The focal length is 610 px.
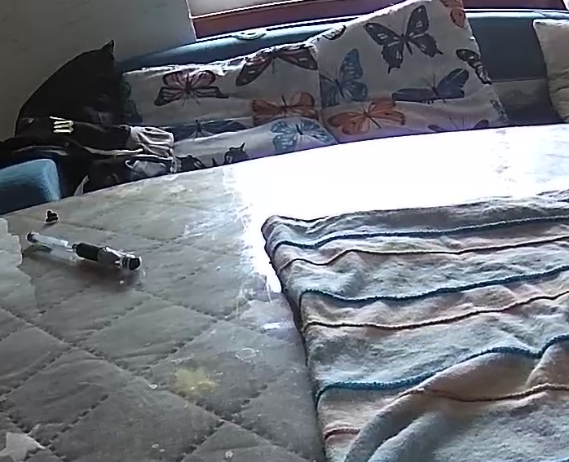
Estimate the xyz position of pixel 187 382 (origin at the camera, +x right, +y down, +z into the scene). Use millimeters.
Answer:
(-40, 62, 242)

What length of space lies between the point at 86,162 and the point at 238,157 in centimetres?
41.7

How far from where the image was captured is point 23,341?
0.300 meters

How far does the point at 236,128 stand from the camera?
1.762 metres

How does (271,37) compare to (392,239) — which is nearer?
(392,239)

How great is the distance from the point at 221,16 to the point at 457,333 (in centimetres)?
215.5

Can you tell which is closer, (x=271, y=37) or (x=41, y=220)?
(x=41, y=220)

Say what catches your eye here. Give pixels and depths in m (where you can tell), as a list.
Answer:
- grey quilted star-patterned bench (24, 421): 0.230 m
- clear black-tipped pen (81, 252)

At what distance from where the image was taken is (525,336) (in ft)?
0.787

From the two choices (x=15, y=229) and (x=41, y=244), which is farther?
(x=15, y=229)

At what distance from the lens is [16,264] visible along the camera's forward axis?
0.412 metres

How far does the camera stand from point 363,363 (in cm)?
23.0

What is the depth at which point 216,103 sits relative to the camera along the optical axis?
180.4 cm

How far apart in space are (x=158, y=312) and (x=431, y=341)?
13.9 centimetres

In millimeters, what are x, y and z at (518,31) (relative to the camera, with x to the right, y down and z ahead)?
(815, -733, 1938)

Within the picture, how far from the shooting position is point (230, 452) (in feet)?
0.653

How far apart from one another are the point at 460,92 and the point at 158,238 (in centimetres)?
165.3

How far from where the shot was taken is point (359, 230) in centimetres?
35.1
